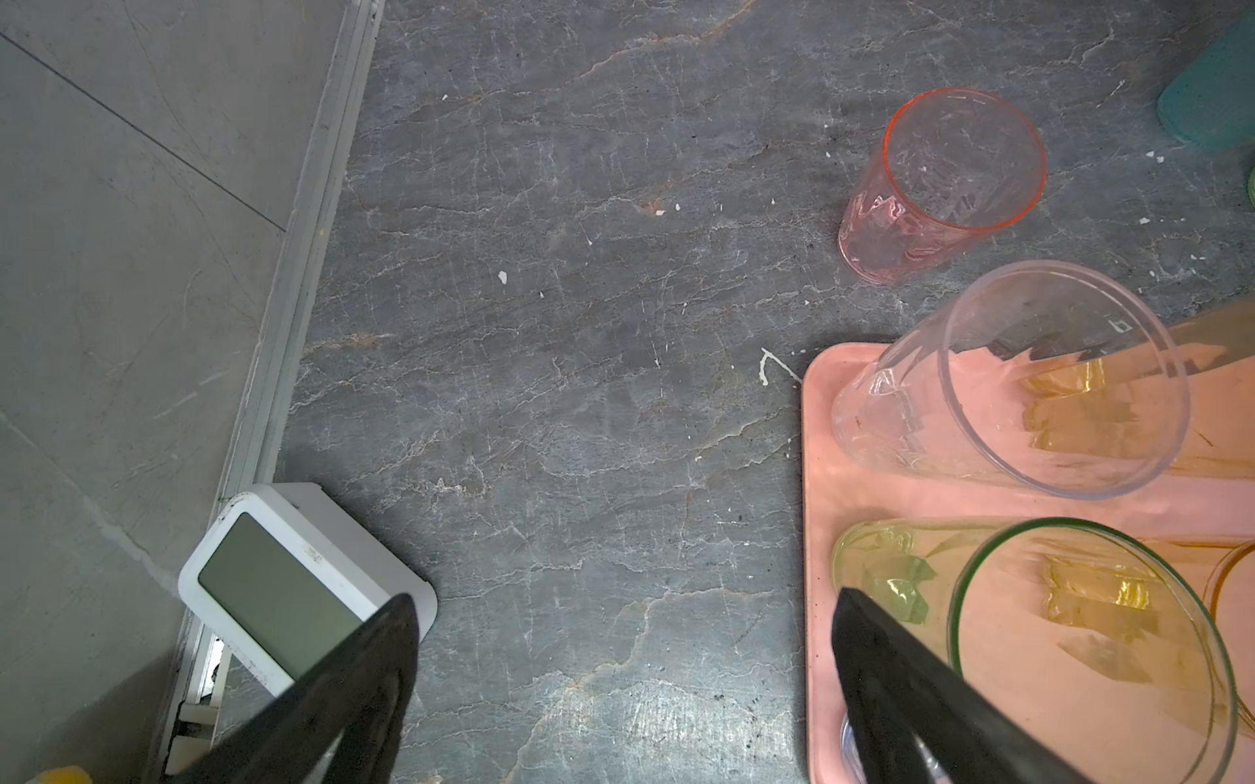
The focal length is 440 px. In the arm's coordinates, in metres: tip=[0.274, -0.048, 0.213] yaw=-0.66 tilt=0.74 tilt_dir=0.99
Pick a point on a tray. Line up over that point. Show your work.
Tray: pixel (818, 475)
Going straight down, the gripper lands at: (644, 544)
Error right in the image ~ 0.115 m
Error up in the image ~ 0.041 m
Image right, in the arm's axes = (cos(yaw), sin(yaw)) = (cos(-0.66), sin(-0.66)) = (0.790, -0.613)
Image up, in the arm's axes = (-sin(yaw), cos(yaw)) = (0.613, 0.790)
Move = error right * image right + error up * image up = 0.115 * (0.790, -0.613) + 0.041 * (0.613, 0.790) = (0.116, -0.038) m
Target = tip + move = (0.274, -0.048) + (0.116, -0.038) = (0.390, -0.086) m
Length of the move = sqrt(0.116**2 + (-0.038)**2) = 0.122 m
Lined up already (within 0.02 m)? 0.122 >= 0.02, so no
